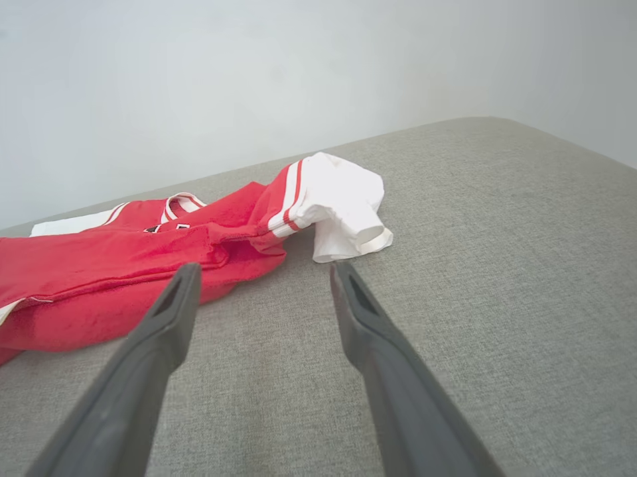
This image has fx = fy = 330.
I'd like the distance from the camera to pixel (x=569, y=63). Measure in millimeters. ~649mm
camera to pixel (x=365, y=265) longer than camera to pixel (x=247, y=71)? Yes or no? no
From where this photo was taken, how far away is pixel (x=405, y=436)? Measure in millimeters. ~61mm
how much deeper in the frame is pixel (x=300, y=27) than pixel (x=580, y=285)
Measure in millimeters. ~323mm
